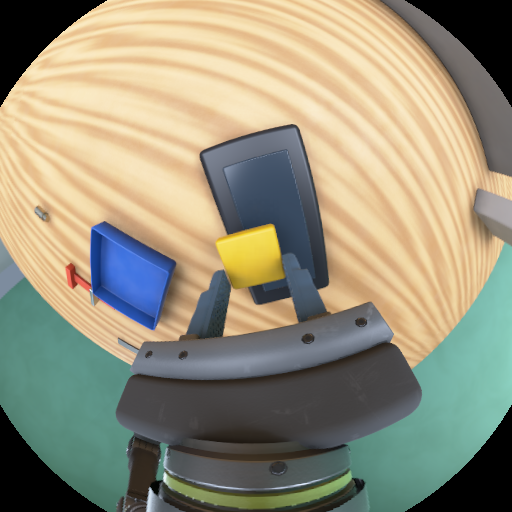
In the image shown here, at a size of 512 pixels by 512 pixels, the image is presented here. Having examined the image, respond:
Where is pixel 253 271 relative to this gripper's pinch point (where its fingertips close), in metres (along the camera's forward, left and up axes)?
(-0.002, 0.002, 0.000)

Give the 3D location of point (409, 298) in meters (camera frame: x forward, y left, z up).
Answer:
(0.271, -0.325, -0.090)

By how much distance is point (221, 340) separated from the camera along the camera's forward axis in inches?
2.60

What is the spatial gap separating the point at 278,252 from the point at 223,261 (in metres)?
0.046

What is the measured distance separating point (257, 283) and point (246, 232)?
4.8 cm

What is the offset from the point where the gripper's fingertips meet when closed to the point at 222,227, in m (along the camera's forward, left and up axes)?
(0.053, 0.039, 0.047)

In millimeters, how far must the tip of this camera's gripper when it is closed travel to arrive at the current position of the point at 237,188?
84

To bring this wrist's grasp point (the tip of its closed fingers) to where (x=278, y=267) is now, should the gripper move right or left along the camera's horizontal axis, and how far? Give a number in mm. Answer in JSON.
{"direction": "right", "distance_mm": 20}

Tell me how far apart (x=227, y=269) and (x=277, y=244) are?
1.87 inches

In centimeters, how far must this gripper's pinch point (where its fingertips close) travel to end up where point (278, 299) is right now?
9.9

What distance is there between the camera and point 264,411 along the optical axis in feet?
0.119

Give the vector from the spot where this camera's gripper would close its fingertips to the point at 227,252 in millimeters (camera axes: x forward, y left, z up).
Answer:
(-10, 23, 16)

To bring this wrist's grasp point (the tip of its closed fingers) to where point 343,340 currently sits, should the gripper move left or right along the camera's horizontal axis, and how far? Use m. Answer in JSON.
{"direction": "right", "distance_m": 0.030}

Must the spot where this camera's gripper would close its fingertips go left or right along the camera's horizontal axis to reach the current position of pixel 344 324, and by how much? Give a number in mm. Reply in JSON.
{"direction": "right", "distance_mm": 33}

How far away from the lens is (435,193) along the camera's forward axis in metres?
0.176

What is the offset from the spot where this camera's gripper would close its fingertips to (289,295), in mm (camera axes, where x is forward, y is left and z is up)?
(79, -45, -39)

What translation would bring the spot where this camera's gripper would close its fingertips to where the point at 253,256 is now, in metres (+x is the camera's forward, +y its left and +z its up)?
(-0.008, 0.001, 0.013)

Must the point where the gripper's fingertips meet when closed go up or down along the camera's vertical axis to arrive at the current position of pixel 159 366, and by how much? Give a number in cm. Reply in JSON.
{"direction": "down", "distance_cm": 3.3}

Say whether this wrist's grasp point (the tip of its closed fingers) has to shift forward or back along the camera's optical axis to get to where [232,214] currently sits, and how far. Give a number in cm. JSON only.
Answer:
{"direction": "forward", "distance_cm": 3.0}

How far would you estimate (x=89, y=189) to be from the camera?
0.172m
